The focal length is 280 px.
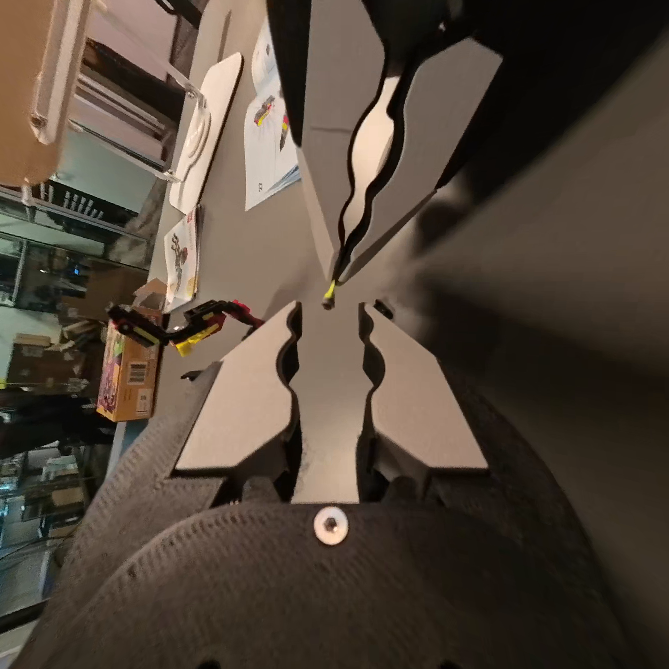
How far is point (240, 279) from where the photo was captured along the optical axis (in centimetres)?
29.1

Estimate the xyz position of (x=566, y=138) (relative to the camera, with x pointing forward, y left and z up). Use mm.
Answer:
(117, -97, 82)

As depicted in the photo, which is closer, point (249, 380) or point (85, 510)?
point (249, 380)

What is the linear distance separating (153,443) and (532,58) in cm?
15.9

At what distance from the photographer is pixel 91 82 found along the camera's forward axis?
325.4cm

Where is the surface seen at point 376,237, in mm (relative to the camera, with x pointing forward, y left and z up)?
(126, -19, 44)

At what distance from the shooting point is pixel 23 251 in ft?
14.67

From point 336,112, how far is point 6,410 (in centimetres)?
418.8

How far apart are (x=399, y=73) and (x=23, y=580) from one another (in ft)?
15.62

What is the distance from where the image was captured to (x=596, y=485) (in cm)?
9.6

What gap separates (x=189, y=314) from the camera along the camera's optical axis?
0.674ft

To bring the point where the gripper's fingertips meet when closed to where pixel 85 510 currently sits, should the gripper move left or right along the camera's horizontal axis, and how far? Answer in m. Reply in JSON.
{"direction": "left", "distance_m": 2.669}

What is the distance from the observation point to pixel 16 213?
418.5cm

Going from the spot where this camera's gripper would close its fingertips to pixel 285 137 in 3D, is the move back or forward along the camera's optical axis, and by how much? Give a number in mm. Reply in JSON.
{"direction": "forward", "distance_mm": 102}

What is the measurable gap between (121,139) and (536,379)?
14.982 feet

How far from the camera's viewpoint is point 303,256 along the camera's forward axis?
0.742ft

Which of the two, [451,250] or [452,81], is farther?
[451,250]

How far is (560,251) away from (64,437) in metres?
4.05

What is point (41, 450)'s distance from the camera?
3933mm

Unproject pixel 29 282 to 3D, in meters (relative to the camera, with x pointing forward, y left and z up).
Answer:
(4.722, 5.138, 0.876)

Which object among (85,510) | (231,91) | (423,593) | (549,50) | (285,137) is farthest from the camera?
(85,510)

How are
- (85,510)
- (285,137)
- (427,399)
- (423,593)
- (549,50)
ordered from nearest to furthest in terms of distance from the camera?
(423,593), (427,399), (549,50), (285,137), (85,510)

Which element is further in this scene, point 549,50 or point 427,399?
point 549,50

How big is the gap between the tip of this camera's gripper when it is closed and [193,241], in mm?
323

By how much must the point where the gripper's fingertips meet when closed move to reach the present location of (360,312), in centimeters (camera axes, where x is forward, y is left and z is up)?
(-1.8, -1.2, -0.5)

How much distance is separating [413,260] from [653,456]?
119 millimetres

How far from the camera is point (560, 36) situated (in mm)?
124
